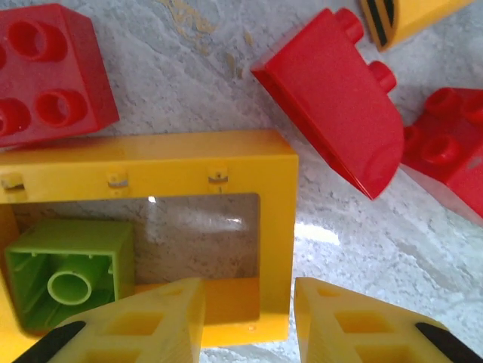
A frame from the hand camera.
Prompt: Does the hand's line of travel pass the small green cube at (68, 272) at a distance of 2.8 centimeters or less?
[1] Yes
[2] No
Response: 2

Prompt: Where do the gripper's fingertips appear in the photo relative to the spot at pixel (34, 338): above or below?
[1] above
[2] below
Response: 1

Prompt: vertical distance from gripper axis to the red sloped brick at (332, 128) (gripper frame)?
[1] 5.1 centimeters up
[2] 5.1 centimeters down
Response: 1

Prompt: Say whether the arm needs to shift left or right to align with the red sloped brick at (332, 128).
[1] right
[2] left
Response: 1

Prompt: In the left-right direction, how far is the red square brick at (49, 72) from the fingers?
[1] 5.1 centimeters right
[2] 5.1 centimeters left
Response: 2

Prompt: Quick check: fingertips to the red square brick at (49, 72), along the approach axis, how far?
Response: 1.0 centimeters

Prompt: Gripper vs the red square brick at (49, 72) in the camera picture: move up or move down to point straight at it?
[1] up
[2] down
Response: 1

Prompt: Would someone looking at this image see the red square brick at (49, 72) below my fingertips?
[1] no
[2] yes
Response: 1

